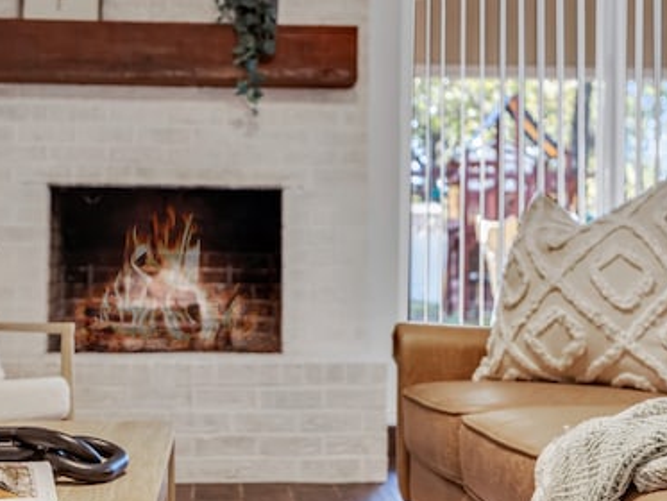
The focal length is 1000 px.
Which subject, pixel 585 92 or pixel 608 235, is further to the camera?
pixel 585 92

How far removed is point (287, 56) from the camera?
13.2ft

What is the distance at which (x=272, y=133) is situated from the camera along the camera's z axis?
13.6 ft

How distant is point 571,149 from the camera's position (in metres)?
4.60

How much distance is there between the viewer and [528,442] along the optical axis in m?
1.56

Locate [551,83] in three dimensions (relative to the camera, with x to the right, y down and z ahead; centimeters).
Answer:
(98, -75, 461)

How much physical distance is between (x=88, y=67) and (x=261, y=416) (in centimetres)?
154

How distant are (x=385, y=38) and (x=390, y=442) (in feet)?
5.81

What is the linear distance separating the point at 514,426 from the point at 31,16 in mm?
3085

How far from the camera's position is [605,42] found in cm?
462

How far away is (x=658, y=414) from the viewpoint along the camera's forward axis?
143 cm

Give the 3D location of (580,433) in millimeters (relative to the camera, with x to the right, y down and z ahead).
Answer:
(321, 239, 1318)

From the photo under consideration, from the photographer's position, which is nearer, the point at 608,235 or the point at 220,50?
the point at 608,235

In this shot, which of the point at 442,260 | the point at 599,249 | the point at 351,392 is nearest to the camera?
the point at 599,249

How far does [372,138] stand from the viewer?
433 cm

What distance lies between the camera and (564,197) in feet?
15.1

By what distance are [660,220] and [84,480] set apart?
1683 millimetres

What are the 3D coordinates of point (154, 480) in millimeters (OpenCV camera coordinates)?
(-271, 349, 1496)

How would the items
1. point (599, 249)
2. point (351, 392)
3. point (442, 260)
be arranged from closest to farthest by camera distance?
point (599, 249), point (351, 392), point (442, 260)

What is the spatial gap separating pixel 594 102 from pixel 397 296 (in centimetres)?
127

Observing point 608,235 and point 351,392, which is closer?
point 608,235

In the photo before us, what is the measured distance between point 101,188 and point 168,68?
590 millimetres

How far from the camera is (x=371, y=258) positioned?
4.34m
